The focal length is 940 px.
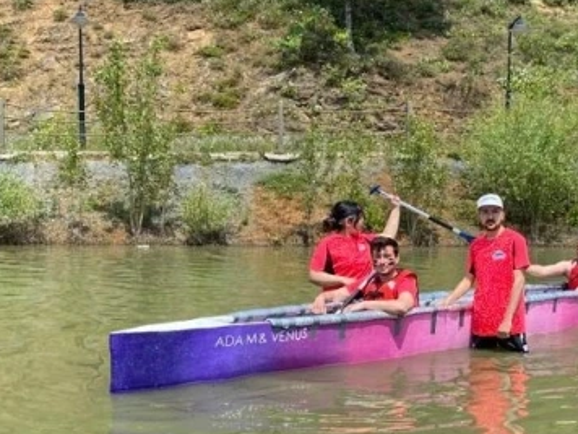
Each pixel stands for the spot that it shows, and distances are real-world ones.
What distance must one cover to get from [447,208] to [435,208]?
286mm

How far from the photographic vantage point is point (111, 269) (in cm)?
1529

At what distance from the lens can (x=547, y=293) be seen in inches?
391

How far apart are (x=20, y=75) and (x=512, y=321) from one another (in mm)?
23439

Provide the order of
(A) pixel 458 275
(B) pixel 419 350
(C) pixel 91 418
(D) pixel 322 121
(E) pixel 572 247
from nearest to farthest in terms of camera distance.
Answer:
(C) pixel 91 418 < (B) pixel 419 350 < (A) pixel 458 275 < (E) pixel 572 247 < (D) pixel 322 121

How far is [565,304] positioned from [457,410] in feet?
12.3

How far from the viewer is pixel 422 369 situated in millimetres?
8137

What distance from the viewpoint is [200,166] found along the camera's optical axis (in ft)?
68.7

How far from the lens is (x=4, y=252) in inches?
692

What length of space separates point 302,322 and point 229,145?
47.3 ft

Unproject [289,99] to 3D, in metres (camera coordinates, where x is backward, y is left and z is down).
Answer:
(-27.95, -0.03, -3.47)

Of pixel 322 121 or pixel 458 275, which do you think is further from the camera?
pixel 322 121

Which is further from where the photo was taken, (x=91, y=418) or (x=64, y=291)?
(x=64, y=291)

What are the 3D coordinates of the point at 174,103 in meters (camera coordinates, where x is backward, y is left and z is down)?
(-28.12, 3.37, -3.37)

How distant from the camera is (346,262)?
9037 millimetres

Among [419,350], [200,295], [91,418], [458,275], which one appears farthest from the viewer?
[458,275]

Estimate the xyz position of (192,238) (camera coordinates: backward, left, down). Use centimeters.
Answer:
(-1948, 195, 42)

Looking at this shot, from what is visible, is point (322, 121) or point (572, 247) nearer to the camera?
point (572, 247)

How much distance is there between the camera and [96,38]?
100 ft

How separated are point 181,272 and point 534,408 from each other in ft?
29.0

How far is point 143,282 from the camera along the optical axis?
13.8m

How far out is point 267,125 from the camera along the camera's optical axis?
2664cm

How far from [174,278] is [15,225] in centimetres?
646
